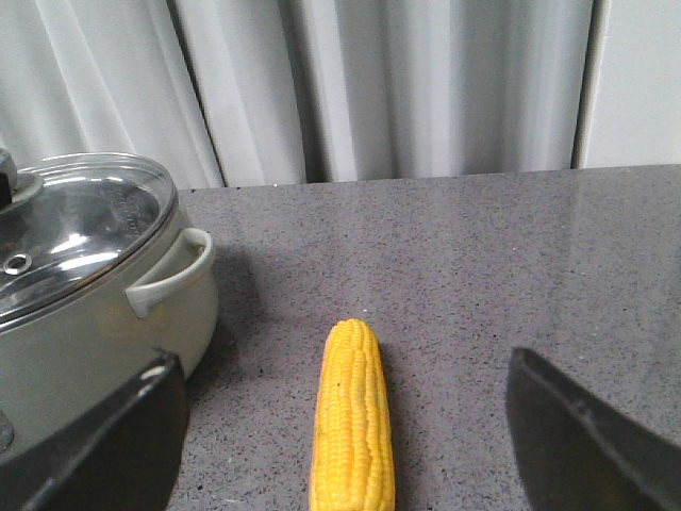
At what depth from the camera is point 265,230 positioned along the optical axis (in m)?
0.60

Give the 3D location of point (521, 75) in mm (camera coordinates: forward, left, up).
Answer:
(606, -204, 196)

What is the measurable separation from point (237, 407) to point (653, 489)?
367mm

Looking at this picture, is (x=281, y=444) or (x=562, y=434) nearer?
(x=562, y=434)

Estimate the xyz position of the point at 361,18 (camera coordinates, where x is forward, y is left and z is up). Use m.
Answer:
(0.580, -0.018, 0.250)

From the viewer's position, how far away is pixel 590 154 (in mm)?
619

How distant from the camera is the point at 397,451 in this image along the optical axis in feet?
1.15

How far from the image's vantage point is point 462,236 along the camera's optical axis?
546 millimetres

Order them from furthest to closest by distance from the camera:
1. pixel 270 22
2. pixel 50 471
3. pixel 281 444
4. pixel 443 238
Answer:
1. pixel 270 22
2. pixel 443 238
3. pixel 281 444
4. pixel 50 471

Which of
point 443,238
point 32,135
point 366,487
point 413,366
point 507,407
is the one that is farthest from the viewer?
point 32,135

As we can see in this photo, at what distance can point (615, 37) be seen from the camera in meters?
0.54

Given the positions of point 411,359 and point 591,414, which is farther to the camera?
point 411,359

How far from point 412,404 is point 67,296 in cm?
23.9

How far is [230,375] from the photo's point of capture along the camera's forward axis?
425 mm

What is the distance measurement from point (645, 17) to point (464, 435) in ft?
1.49

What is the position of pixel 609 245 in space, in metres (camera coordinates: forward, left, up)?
(0.503, -0.253, -0.001)

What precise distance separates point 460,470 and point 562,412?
28.2cm

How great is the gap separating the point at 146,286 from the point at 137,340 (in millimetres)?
41

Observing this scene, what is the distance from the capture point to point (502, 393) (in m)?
0.38

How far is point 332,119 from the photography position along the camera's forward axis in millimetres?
635

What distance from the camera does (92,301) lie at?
31.6cm

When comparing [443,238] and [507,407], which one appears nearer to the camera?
[507,407]

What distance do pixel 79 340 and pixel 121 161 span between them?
200 mm
